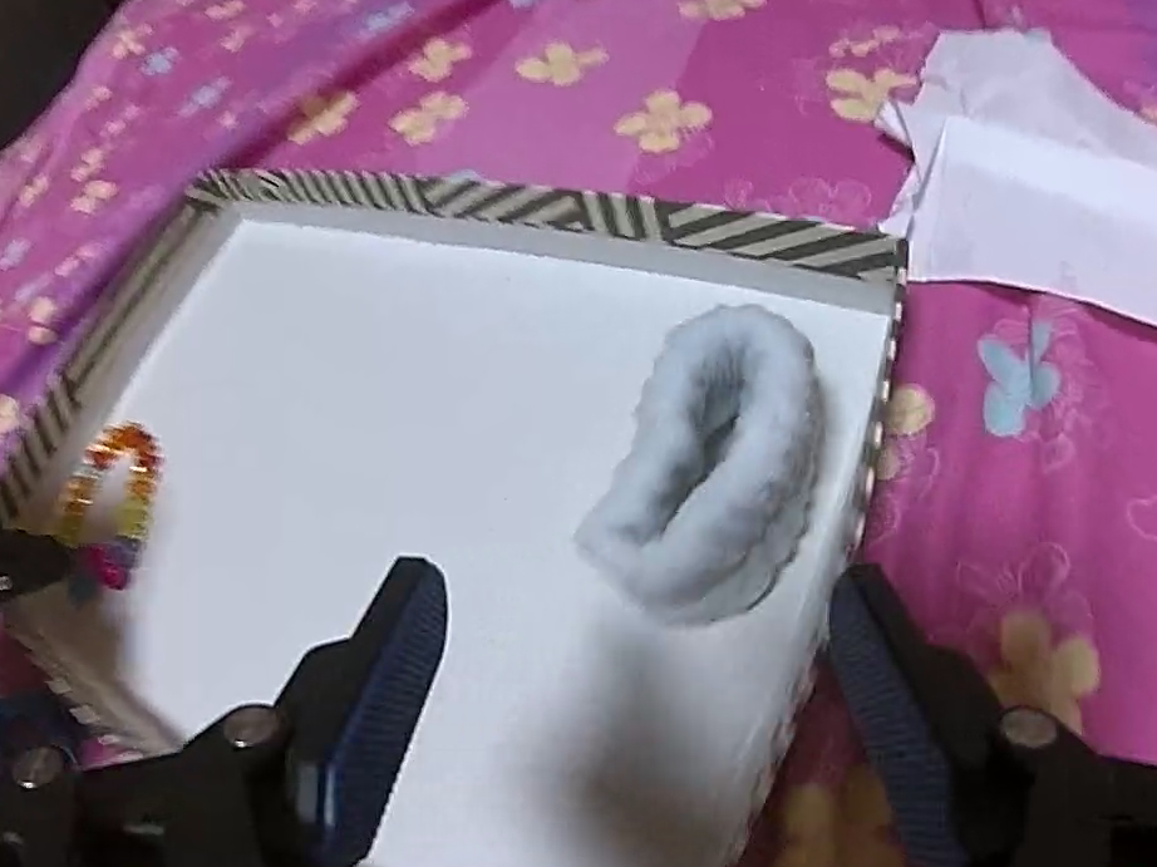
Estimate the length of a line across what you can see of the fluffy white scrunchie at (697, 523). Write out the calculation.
True span ≈ 7.8 cm
Edges: (653, 612), (787, 321)
Apparent span = sqrt((787 - 653)^2 + (612 - 321)^2) = 320 px
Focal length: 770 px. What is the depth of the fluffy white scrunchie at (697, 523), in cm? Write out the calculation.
Distance from the camera = focal length * true span / apparent span = 770 * 7.8 / 320 = 18.8 cm
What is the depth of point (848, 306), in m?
0.243
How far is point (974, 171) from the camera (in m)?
0.247
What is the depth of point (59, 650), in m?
0.236
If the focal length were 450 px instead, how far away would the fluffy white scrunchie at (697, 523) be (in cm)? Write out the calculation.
Distance from the camera = focal length * true span / apparent span = 450 * 7.8 / 320 = 11.0 cm
